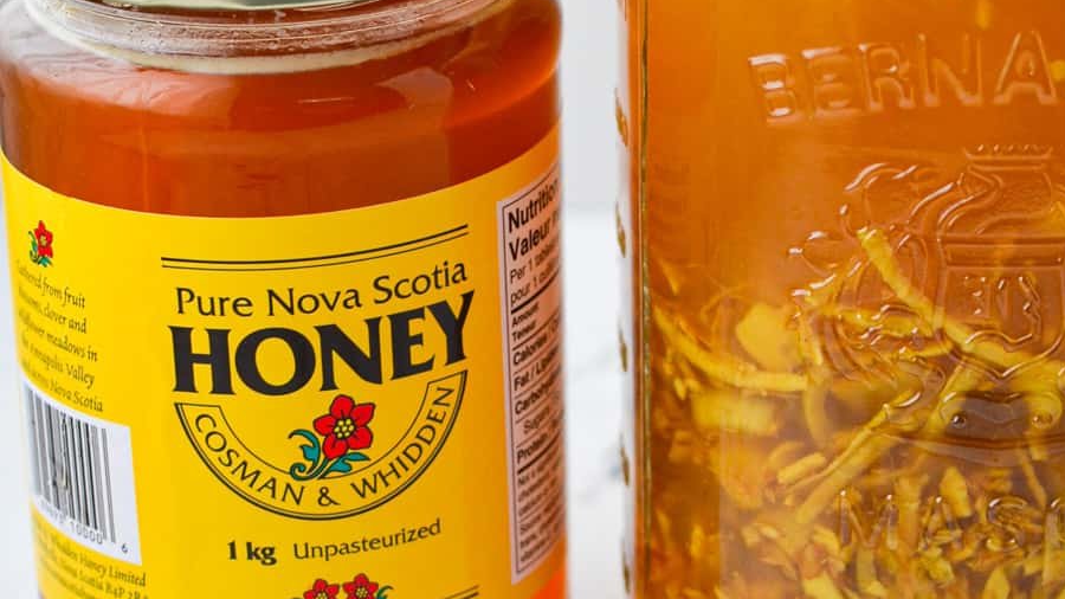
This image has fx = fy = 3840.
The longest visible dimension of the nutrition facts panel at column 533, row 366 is 6.2 cm.
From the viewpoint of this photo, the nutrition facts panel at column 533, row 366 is 63.1 cm away.
